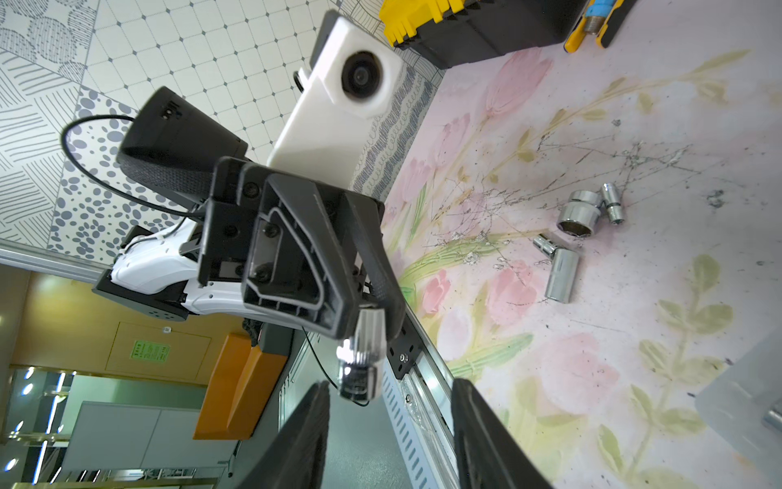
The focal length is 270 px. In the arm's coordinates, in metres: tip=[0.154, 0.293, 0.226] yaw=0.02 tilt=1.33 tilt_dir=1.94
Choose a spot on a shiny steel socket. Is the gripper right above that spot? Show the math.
Shiny steel socket: pixel (615, 211)
Spot straight below the gripper: (388, 395)
Offset right in the image ≈ 0.061 m
Offset up in the image ≈ 0.153 m
Image right, in the arm's axes = (cos(yaw), sin(yaw)) = (cos(0.02), sin(0.02)) = (1.000, 0.020)
Image up, in the arm's axes = (-sin(yaw), cos(yaw)) = (-0.020, 1.000)
Move = offset right × image right + offset up × image up = 0.061 × (1.000, 0.020) + 0.153 × (-0.020, 1.000) = (0.058, 0.154) m
New position = tip + move = (0.154, 0.293) + (0.058, 0.154) = (0.212, 0.447) m
Distance to move = √(0.058² + 0.154²) = 0.165 m
Lined up (within 0.02 m)? 0.165 ≥ 0.02, so no
